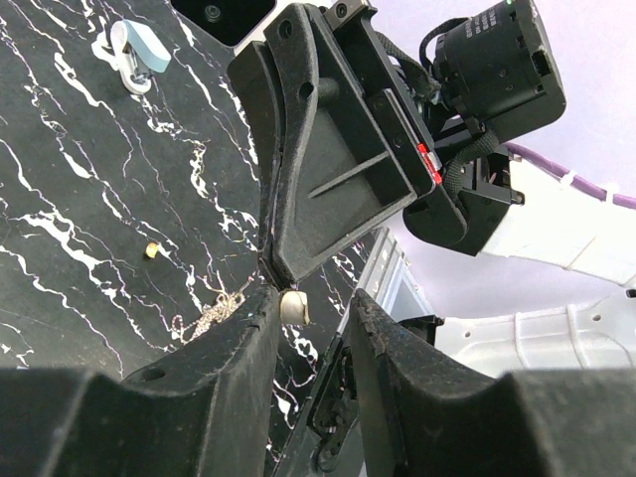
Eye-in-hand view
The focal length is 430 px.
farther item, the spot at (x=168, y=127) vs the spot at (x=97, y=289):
The spot at (x=168, y=127)
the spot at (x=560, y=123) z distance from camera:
57.2 centimetres
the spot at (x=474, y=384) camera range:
6.5 centimetres
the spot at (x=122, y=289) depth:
36.2 centimetres
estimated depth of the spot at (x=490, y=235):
30.2 centimetres
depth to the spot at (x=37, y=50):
36.2 centimetres
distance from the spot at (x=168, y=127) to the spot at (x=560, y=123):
49.9 centimetres
